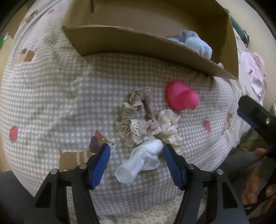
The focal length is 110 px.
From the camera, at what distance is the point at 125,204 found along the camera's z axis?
112 mm

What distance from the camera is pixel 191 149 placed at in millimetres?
154

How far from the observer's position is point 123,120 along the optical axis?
122mm

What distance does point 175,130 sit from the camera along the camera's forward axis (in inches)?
5.08

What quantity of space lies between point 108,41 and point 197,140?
0.639 ft

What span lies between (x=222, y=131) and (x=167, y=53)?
0.226 metres

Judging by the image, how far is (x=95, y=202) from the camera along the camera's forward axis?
9.5 cm

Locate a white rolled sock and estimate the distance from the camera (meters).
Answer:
[139,160], 0.103 meters

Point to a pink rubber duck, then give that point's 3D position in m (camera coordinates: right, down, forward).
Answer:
(181, 97), at (0.063, -0.028, 0.139)

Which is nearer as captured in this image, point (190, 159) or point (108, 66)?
point (108, 66)

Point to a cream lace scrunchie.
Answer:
(169, 127)

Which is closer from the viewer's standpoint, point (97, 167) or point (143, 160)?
point (97, 167)

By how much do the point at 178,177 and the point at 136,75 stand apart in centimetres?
12.8

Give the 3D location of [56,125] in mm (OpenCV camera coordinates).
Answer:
(-99, 10, 103)

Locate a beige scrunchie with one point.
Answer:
[136, 118]

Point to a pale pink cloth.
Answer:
[253,72]

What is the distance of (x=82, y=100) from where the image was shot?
0.362 ft

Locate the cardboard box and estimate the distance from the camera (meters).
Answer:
(131, 43), 0.088 meters

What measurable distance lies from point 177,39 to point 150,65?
0.080 meters

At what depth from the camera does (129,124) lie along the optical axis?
4.54 inches

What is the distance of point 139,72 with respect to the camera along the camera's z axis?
0.448ft

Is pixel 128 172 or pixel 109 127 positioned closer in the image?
pixel 128 172

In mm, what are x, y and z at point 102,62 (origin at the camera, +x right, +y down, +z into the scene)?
(-45, -70, 118)
